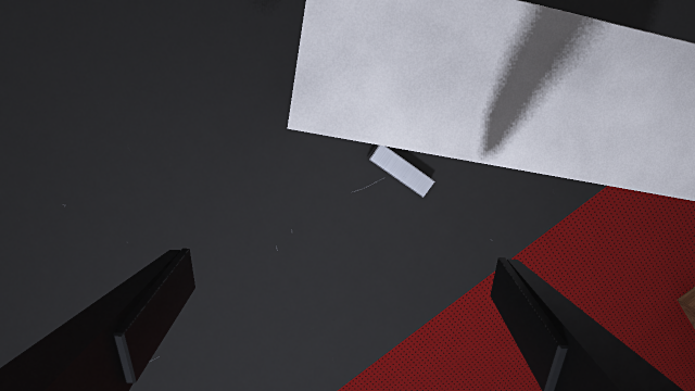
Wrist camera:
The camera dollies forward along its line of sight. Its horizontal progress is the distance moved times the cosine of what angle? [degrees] 76
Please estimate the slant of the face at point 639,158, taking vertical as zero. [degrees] 90
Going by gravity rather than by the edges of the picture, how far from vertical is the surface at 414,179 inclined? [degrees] 90
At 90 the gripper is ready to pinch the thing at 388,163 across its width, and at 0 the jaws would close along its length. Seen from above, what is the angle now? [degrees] 33
